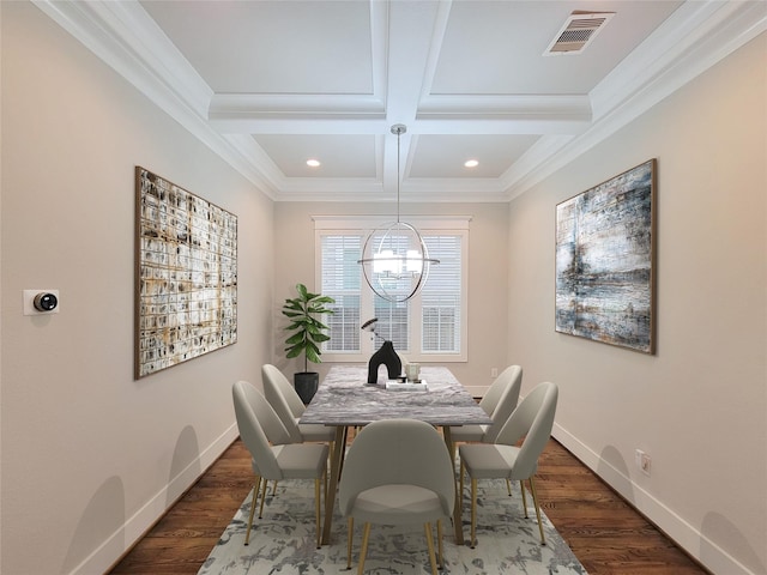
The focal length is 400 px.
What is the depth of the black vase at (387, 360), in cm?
284.2
